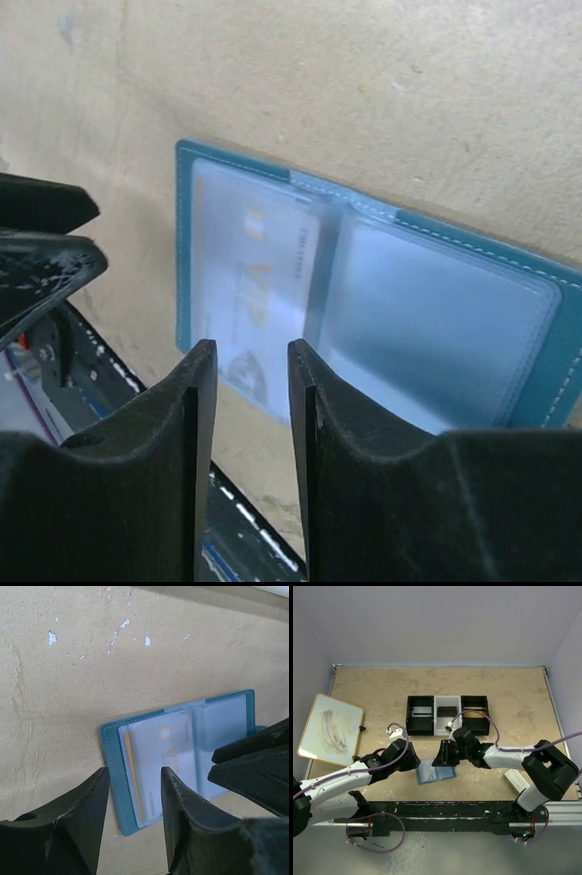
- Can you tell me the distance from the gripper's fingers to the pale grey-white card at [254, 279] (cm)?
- 3.5 centimetres.
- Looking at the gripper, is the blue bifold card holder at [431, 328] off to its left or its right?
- Right.
